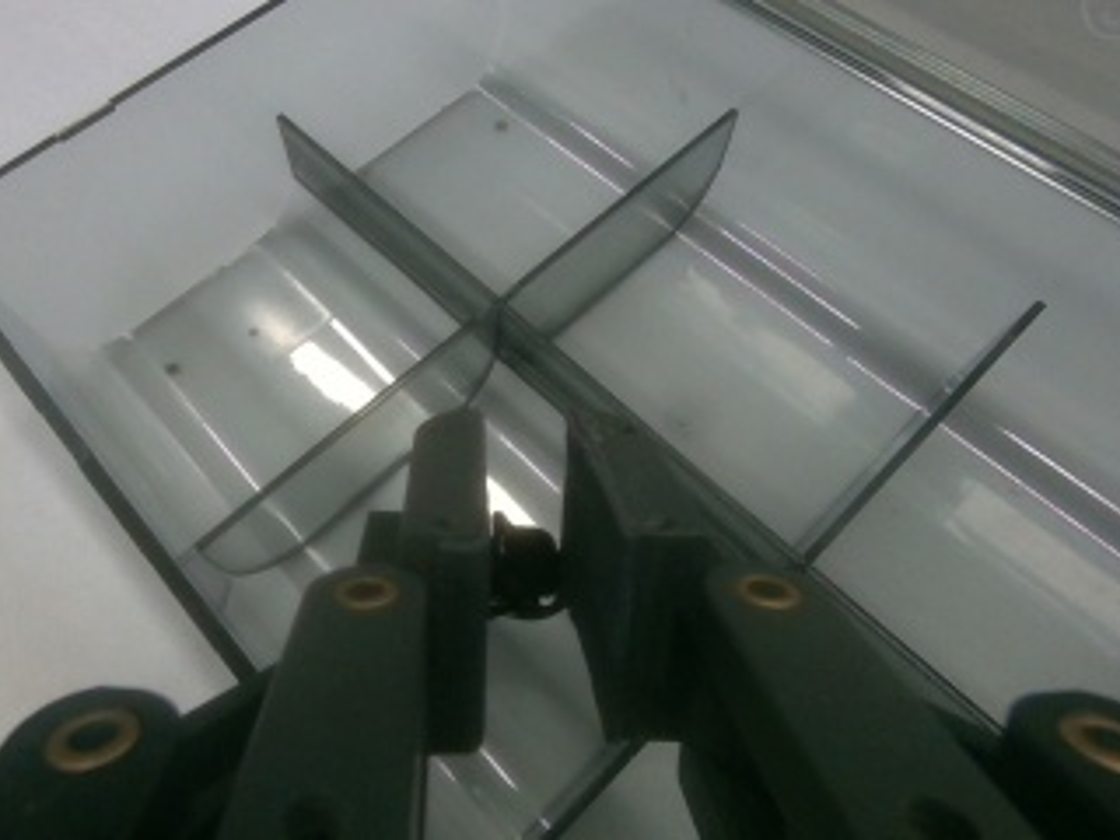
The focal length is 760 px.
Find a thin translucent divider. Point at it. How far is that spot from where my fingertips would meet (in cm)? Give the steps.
Where the fingertips would meet: at (517, 464), depth ≈ 11.2 cm
Thin translucent divider: at (358, 456), depth ≈ 12.4 cm
Forward = object depth - fingertip depth = 12.4 - 11.2 = 1.2 cm
Right of the fingertips ≈ -2.5 cm
Down from the fingertips ≈ 0.0 cm
Total distance = sqrt(forward^2 + right^2 + down^2) = sqrt(1.2^2 + (-2.5)^2 + 0.0^2) = 2.8 cm
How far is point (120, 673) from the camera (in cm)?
12.8
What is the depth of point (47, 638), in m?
0.131
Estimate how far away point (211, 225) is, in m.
0.167
